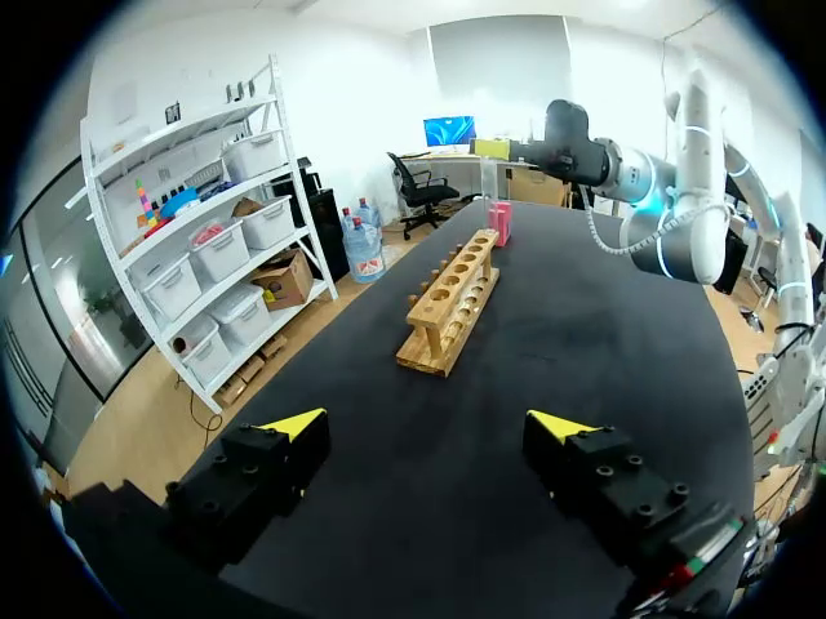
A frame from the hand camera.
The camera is 255 millimetres above the work surface.
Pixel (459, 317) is 17 millimetres above the work surface.
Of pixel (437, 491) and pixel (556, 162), pixel (556, 162) is higher.
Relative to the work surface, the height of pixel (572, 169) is 211 millimetres.
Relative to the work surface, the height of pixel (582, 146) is 243 millimetres.
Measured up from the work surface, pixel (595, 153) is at 236 millimetres.
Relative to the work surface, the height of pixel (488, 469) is 0 millimetres.
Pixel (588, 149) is 240 millimetres above the work surface.
